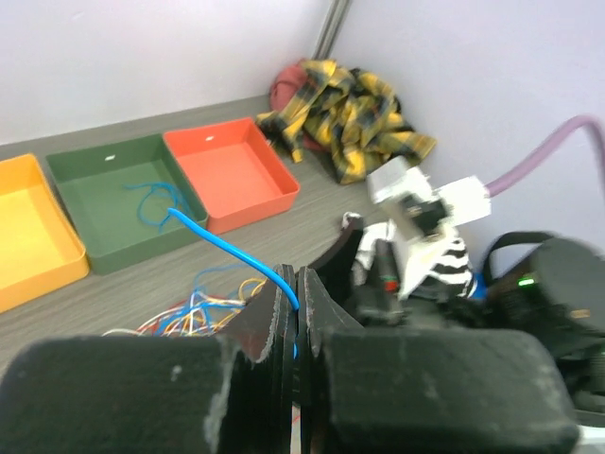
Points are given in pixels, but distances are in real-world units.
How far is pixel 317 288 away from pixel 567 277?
0.157 m

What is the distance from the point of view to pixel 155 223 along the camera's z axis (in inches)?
24.44

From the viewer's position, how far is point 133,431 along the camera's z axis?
0.095 ft

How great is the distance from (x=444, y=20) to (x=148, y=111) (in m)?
0.590

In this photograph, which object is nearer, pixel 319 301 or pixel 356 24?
pixel 319 301

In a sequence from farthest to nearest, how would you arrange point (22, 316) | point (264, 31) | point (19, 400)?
point (264, 31), point (22, 316), point (19, 400)

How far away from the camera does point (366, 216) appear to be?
0.784m

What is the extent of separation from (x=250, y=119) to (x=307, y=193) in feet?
0.617

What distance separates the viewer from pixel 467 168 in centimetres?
72.8

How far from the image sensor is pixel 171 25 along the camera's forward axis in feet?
2.073

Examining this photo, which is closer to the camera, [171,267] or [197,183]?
[171,267]

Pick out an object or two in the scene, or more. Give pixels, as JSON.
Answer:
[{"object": "blue cable", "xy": [227, 248]}]

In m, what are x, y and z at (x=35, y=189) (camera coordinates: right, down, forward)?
(-0.430, -0.063, 0.589)

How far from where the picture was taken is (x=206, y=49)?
71.3 centimetres

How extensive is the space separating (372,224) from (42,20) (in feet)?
2.104

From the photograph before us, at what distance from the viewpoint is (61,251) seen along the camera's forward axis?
1.798 feet

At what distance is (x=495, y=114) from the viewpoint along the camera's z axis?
25.68 inches

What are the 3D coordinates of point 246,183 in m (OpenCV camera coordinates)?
(-0.112, -0.090, 0.731)
